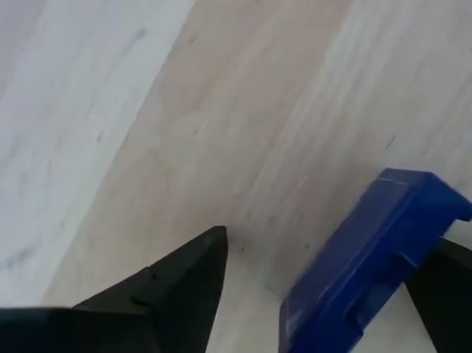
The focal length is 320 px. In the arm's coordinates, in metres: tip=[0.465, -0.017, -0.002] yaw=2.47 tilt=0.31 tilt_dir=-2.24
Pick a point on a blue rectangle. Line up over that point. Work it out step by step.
Blue rectangle: pixel (371, 261)
Where the gripper would land: (310, 236)
Gap right in the picture ~ 0.012 m
Gap up in the picture ~ 0.002 m
Picture right, in the arm's axes = (cos(yaw), sin(yaw)) = (cos(2.47), sin(2.47)) = (-0.783, 0.622)
Picture up, in the arm's axes = (-sin(yaw), cos(yaw)) = (-0.622, -0.783)
Move = gap right * picture right + gap up * picture up = 0.012 * (-0.783, 0.622) + 0.002 * (-0.622, -0.783) = (-0.011, 0.006) m
Target = tip + move = (0.465, -0.017) + (-0.011, 0.006) = (0.454, -0.011) m
Distance to move = sqrt((-0.011)**2 + 0.006**2) = 0.013 m
Lined up before the move (within 0.02 m)? 0.013 < 0.02, so yes
